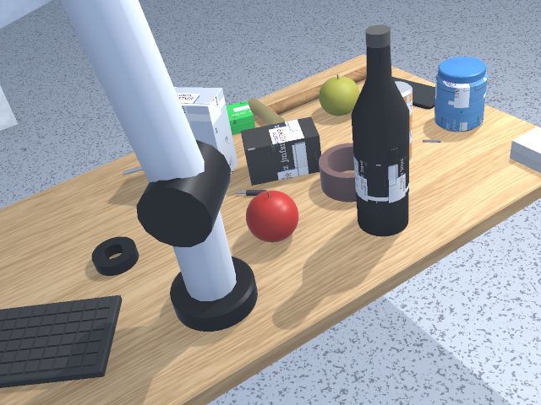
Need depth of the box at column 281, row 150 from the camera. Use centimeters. approx. 96.7 centimetres
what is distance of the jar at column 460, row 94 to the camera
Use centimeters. approx. 99.0 centimetres
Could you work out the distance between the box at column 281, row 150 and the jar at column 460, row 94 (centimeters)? approx. 32.2 centimetres
